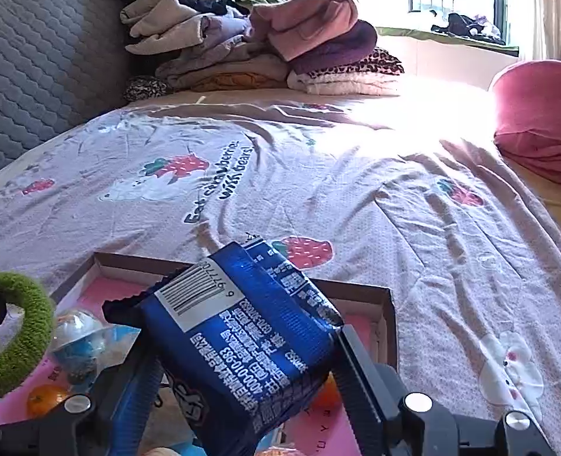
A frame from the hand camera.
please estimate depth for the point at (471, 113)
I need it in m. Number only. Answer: 0.832
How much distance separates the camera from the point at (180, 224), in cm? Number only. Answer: 42.9
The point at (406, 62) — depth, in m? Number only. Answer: 2.359
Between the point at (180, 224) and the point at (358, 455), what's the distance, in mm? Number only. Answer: 330
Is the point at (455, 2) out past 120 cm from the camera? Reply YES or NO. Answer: YES
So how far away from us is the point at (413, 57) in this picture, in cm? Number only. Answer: 233.0
